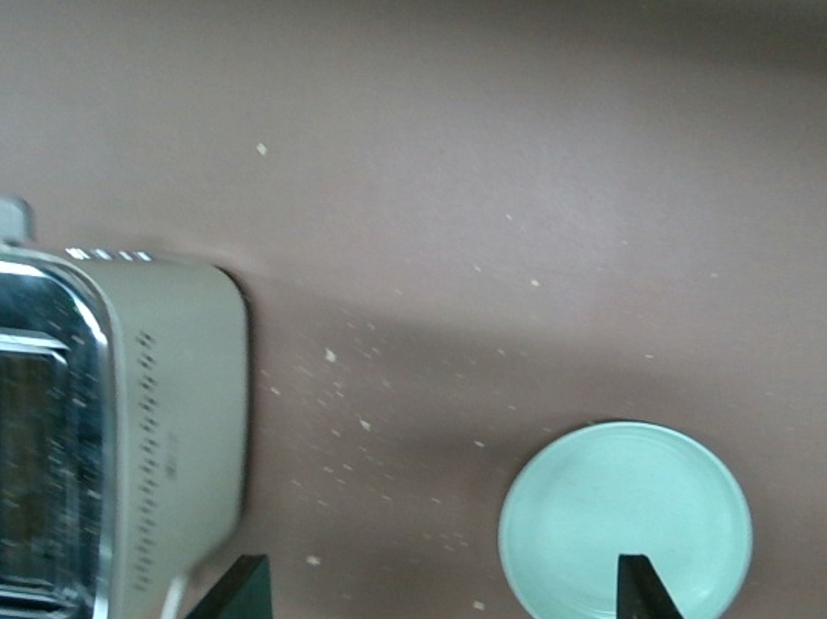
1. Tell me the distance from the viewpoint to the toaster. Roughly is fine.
33 centimeters.
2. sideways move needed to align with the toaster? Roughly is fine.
Left by 19 centimeters.
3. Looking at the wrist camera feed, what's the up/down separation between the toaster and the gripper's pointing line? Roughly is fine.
Up by 5 centimeters.
